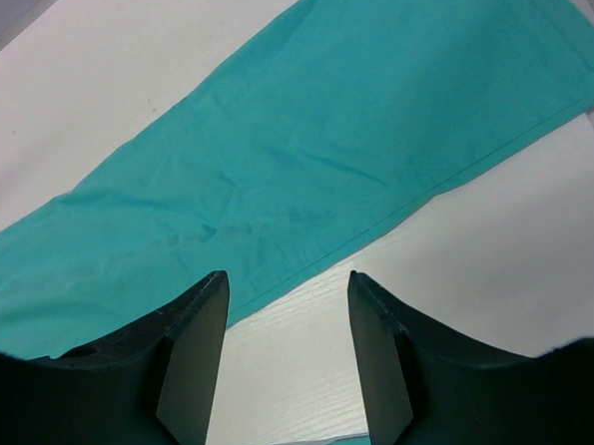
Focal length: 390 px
1. camera to the spot at (511, 52) distance pls
10.1 inches
2. In this picture, how far from the camera is the spot at (377, 163)?
11.0 inches
3. Depth of the spot at (451, 347) from the viewer?
2.9 inches
4. I'm checking: the spot at (139, 441) further than 1 inch from the camera? Reply YES or NO.
YES
5. Which of these two is further from the camera: the spot at (549, 41), the spot at (118, 315)?
the spot at (118, 315)
